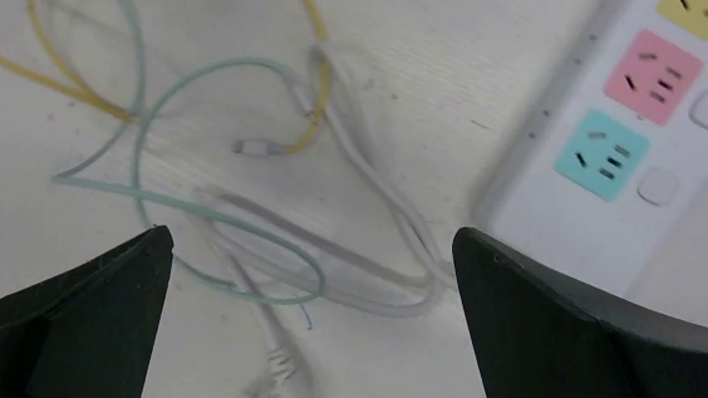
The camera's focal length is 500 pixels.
left or right to line up w/ the white power strip located at (605, 166)?
Right.

How much more must the gripper move forward for its fingers to be level with the white power strip located at (605, 166)?
7.5 cm.

